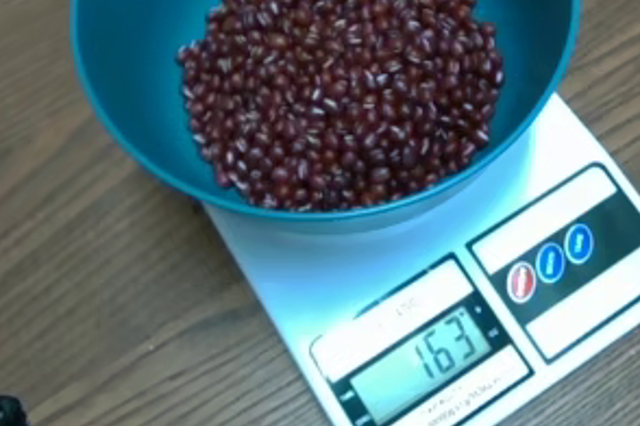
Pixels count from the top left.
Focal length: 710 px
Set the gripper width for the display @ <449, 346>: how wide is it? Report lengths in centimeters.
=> 2.0 cm
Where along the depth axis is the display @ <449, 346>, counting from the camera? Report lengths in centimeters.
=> 27.0 cm
